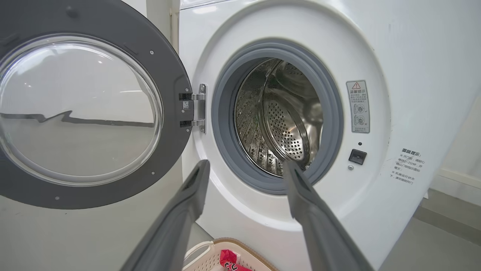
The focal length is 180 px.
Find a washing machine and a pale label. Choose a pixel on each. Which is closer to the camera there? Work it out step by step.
Washing machine: at (376, 45), depth ≈ 24.1 cm
Pale label: at (357, 106), depth ≈ 28.4 cm
Depths: 24.1 < 28.4
Answer: washing machine
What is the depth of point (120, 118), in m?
0.407
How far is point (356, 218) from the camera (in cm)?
29.9
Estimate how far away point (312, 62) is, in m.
0.312
